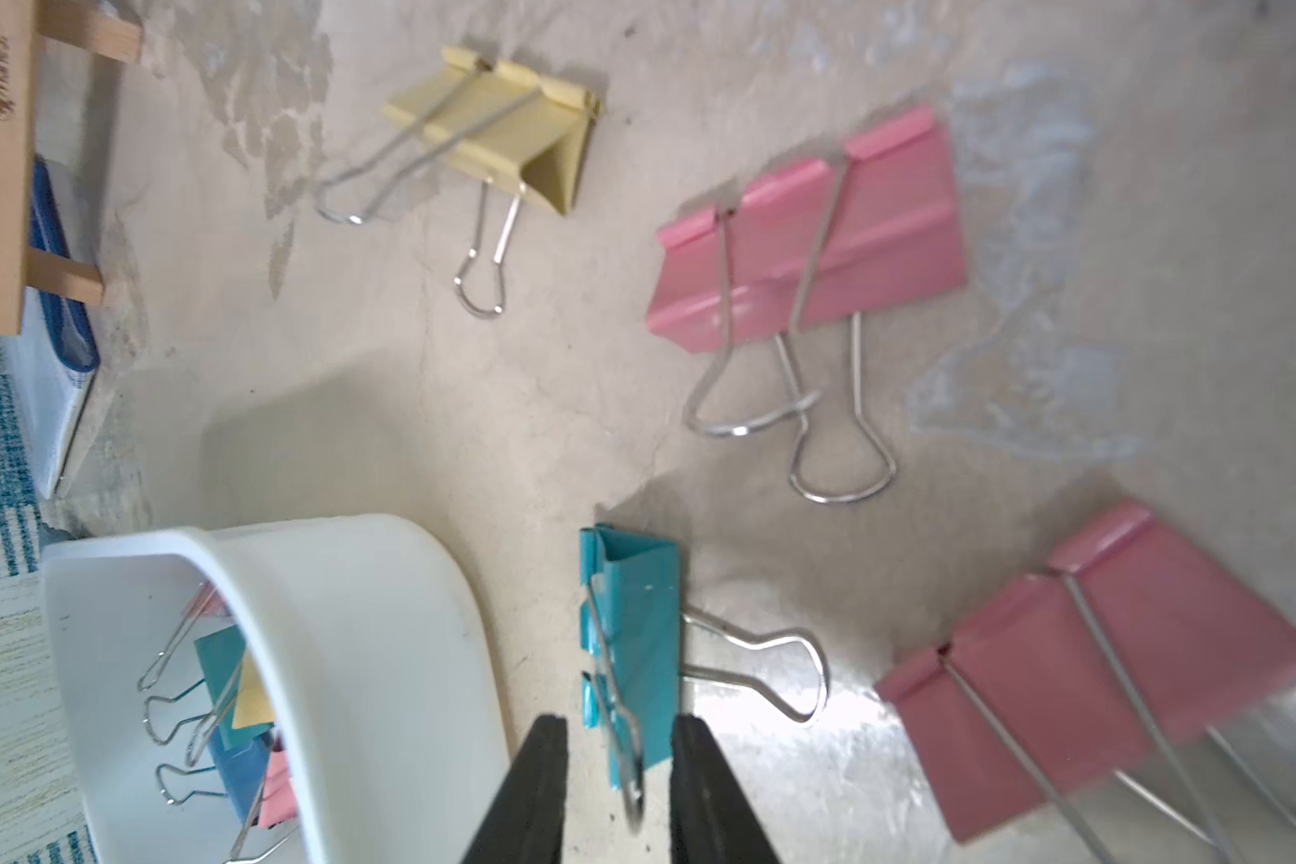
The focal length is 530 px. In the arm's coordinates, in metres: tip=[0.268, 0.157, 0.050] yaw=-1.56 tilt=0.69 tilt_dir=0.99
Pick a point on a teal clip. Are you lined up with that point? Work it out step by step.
Teal clip: at (636, 636)
Spot straight below the gripper: (712, 660)
Gap right in the picture ≈ -0.010 m
Gap up in the picture ≈ 0.010 m
Picture right, in the arm's axes = (cos(yaw), sin(yaw)) = (cos(-1.56), sin(-1.56)) = (0.011, -1.000)
Picture up, in the arm's axes = (-sin(yaw), cos(yaw)) = (1.000, 0.011)
Move = gap right × picture right + gap up × picture up = -0.010 × (0.011, -1.000) + 0.010 × (1.000, 0.011) = (0.010, 0.010) m
Goal = tip + move = (0.268, 0.157) + (0.010, 0.010) = (0.278, 0.167) m
Distance to move = √(0.010² + 0.010²) = 0.014 m
Lined up (within 0.02 m)? 0.014 < 0.02, so yes
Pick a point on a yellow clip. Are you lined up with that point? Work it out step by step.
Yellow clip: at (502, 129)
Spot straight below the gripper: (712, 660)
Gap right in the picture ≈ -0.044 m
Gap up in the picture ≈ 0.115 m
Picture right, in the arm's axes = (cos(yaw), sin(yaw)) = (cos(-1.56), sin(-1.56)) = (0.011, -1.000)
Picture up, in the arm's axes = (-sin(yaw), cos(yaw)) = (1.000, 0.011)
Move = gap right × picture right + gap up × picture up = -0.044 × (0.011, -1.000) + 0.115 × (1.000, 0.011) = (0.115, 0.045) m
Goal = tip + move = (0.268, 0.157) + (0.115, 0.045) = (0.383, 0.202) m
Distance to move = √(0.115² + 0.045²) = 0.123 m
Lined up (within 0.02 m)? 0.123 ≥ 0.02, so no
